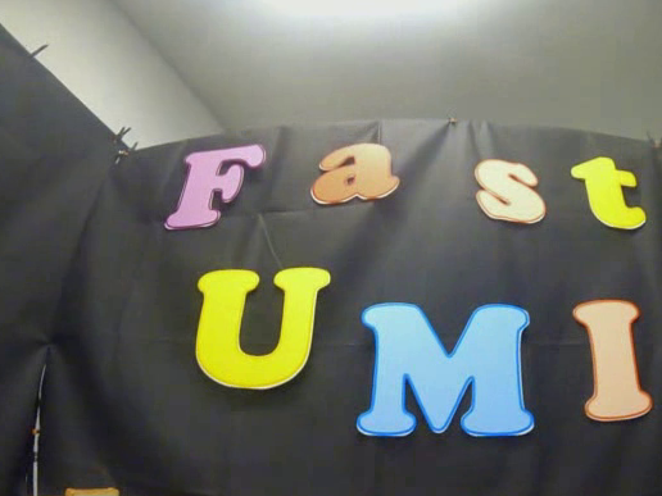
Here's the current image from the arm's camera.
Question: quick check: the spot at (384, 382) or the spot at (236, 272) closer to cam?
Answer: the spot at (384, 382)

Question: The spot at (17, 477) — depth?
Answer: around 75.2 centimetres

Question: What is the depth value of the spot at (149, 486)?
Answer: around 75.6 centimetres

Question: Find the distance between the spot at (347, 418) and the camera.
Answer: around 74.8 centimetres

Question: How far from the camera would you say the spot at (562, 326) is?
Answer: around 75.3 centimetres

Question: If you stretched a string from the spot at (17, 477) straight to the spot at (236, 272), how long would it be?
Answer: around 92.6 centimetres

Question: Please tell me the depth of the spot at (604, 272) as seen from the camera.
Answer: around 80.1 centimetres

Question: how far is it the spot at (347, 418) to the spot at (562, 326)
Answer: around 49.2 centimetres

